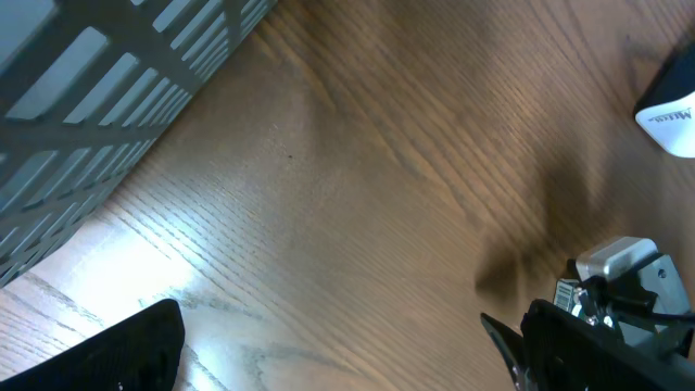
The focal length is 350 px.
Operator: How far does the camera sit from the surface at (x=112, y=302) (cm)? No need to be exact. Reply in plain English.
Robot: The picture puts the surface at (x=112, y=302) at a depth of 28 cm.
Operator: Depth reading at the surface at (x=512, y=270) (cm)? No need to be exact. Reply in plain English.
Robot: The distance between the lens and the surface at (x=512, y=270) is 37 cm.
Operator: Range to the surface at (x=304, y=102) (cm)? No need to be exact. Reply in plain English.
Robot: Relative to the camera, the surface at (x=304, y=102) sits at a depth of 29 cm.
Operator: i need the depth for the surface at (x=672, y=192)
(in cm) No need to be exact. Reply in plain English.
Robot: The surface at (x=672, y=192) lies at roughly 40 cm from the camera.
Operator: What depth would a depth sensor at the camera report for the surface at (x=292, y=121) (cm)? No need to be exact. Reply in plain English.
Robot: The range from the camera to the surface at (x=292, y=121) is 29 cm.
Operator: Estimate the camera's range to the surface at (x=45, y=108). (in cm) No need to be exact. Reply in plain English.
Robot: The distance between the lens and the surface at (x=45, y=108) is 10 cm.
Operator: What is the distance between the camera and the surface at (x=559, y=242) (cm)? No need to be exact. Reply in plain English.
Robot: The distance between the lens and the surface at (x=559, y=242) is 38 cm.
